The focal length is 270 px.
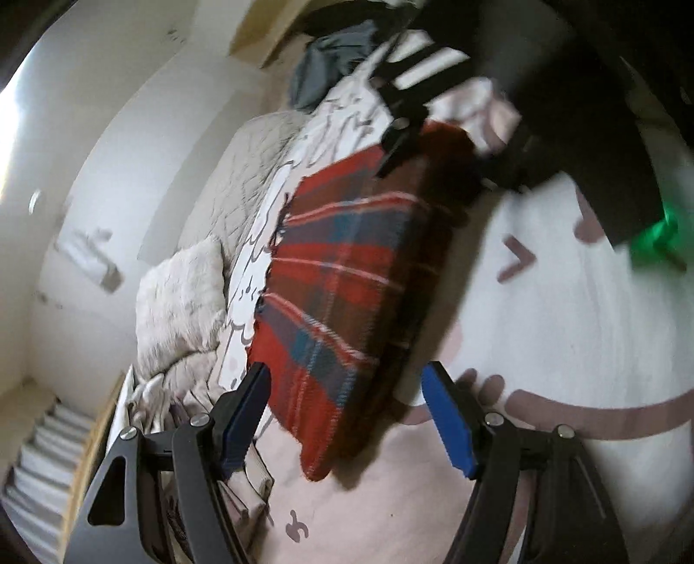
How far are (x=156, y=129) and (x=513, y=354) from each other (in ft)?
5.383

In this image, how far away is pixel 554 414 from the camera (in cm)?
7.4

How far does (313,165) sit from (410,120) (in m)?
0.460

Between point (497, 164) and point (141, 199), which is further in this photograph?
point (141, 199)

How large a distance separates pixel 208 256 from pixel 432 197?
770 mm

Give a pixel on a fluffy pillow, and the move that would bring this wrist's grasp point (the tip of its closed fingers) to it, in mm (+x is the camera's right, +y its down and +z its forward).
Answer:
[182, 295], offset (-450, -41, 523)

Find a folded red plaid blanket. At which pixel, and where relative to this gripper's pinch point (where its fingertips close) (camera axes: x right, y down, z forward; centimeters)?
(347, 269), offset (0.3, -5.3, 3.9)

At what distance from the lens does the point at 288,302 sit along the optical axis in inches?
9.42

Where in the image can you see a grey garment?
(330,65)

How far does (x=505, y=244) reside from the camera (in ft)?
0.413

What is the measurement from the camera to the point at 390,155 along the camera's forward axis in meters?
0.131

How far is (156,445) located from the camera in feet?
0.197

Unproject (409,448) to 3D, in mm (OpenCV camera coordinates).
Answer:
(37, 84, 128)

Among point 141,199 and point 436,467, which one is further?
point 141,199

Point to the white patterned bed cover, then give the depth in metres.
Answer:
(564, 326), 0.086 metres

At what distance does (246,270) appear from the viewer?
0.638 metres

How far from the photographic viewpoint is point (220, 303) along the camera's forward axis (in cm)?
68.3

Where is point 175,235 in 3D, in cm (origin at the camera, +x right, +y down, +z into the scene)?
(-81.6, -30.2, 108.9)

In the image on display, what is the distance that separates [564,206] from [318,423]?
190 millimetres

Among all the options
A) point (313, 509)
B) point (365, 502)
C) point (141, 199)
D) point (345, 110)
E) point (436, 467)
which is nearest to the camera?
point (436, 467)

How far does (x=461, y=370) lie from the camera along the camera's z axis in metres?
0.125
